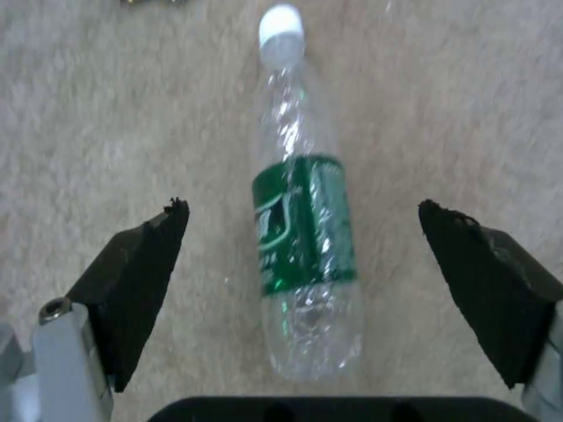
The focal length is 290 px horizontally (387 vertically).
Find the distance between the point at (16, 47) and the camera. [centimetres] approximately 23.6 centimetres
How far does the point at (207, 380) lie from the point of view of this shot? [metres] approximately 0.213 metres
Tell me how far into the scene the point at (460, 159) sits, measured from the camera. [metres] approximately 0.211 metres
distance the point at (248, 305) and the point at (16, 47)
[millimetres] approximately 251 millimetres
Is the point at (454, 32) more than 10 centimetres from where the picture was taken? yes
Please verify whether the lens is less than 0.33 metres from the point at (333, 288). yes
